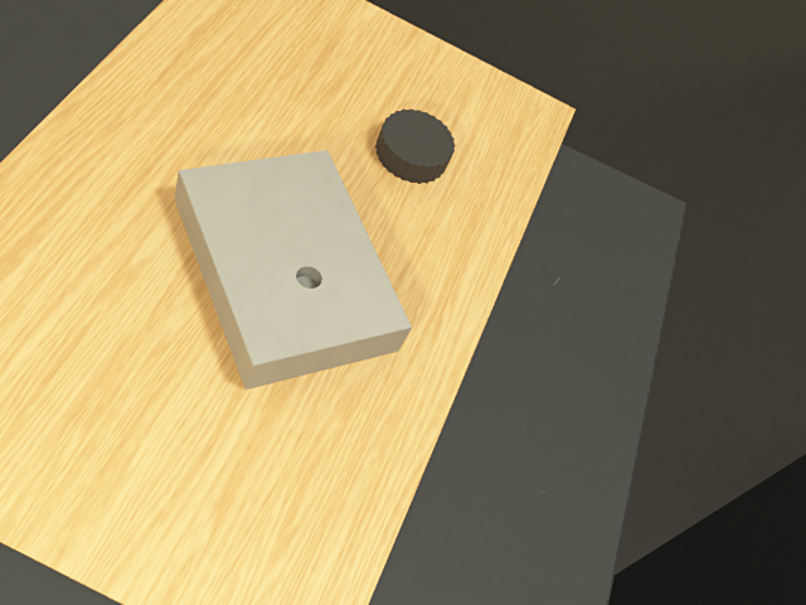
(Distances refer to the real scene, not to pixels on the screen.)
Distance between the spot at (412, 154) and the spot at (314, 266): 13.2 centimetres
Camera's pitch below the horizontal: 53 deg
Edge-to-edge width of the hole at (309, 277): 1.5 centimetres
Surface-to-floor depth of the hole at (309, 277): 1.0 centimetres
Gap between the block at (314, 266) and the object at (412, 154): 4.9 centimetres
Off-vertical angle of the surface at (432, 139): 90 deg
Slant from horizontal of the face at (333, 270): 0 deg
